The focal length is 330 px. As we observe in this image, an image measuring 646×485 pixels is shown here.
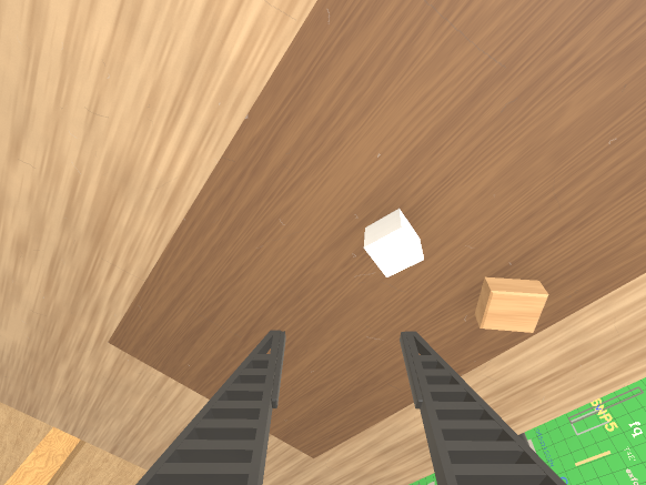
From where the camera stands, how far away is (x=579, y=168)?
0.205 metres

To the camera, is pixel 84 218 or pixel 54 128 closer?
pixel 54 128

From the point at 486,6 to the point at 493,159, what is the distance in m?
0.083

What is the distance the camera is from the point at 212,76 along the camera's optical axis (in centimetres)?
21.0

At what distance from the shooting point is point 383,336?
300 mm

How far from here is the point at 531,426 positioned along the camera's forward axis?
0.335m

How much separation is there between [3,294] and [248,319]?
263 mm

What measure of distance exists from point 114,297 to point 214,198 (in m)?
0.166

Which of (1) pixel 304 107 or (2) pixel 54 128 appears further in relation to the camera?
(2) pixel 54 128

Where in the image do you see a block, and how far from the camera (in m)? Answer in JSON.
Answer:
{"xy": [393, 243], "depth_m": 0.218}

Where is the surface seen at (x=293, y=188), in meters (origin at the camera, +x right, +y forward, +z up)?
(-0.021, 0.240, 0.039)

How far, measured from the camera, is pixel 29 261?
0.318 m

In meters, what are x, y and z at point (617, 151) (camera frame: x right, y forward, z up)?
(0.176, 0.197, 0.055)

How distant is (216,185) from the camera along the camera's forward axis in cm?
24.8

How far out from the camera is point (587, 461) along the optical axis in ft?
1.628

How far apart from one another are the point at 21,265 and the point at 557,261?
466 millimetres

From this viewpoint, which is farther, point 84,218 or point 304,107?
point 84,218

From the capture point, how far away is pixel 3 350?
0.401m
